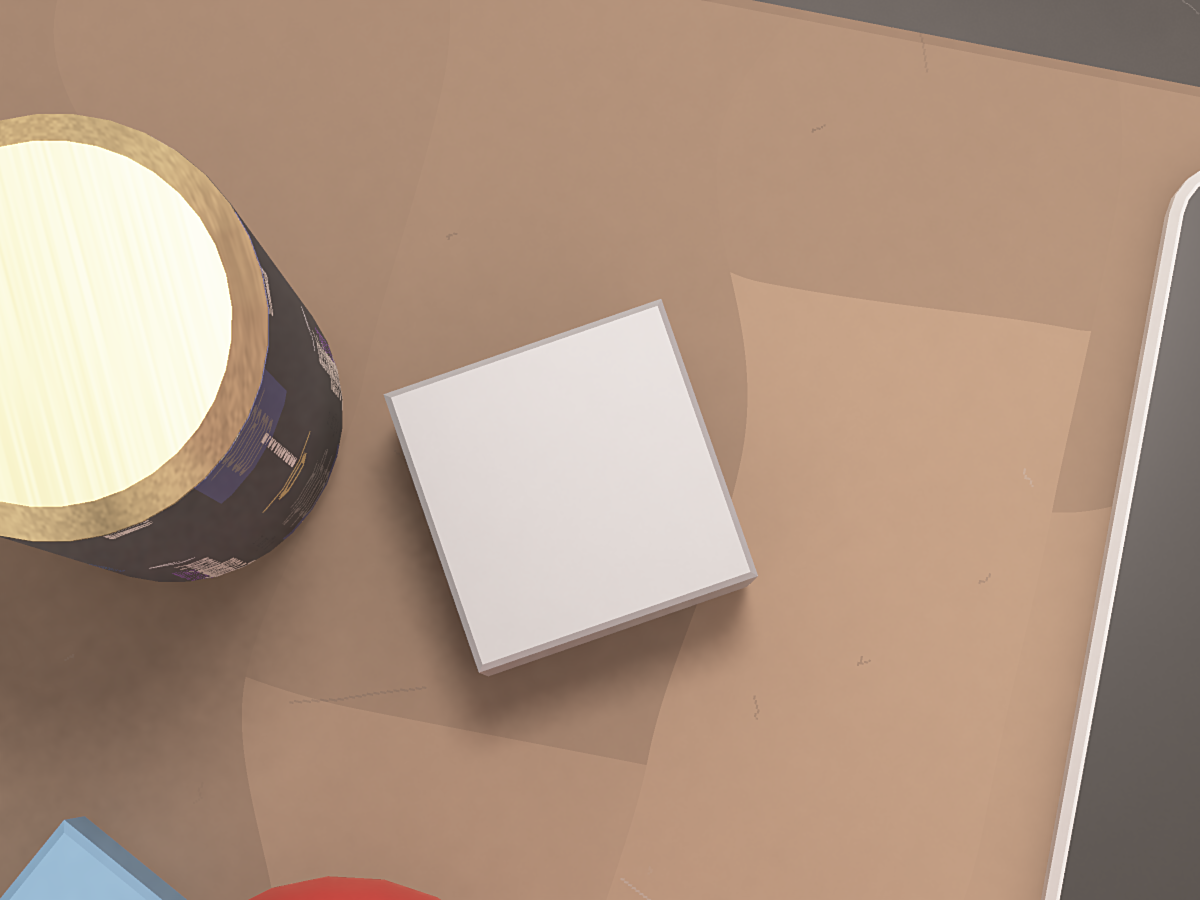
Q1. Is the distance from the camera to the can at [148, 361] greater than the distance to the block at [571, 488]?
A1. No

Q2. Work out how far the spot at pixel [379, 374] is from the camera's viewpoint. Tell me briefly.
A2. In camera coordinates, the spot at pixel [379, 374] has a depth of 57 centimeters.

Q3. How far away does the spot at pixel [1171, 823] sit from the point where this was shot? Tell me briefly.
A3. In camera coordinates, the spot at pixel [1171, 823] has a depth of 56 centimeters.

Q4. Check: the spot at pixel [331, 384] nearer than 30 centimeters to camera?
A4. No

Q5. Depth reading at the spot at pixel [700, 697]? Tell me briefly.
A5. Seen from the camera, the spot at pixel [700, 697] lies at a depth of 57 centimeters.

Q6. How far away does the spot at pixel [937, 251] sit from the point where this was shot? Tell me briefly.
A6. The distance between the lens and the spot at pixel [937, 251] is 58 centimeters.

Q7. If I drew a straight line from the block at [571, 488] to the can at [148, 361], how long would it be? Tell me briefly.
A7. Taking depth into account, the block at [571, 488] and the can at [148, 361] are 10 centimeters apart.

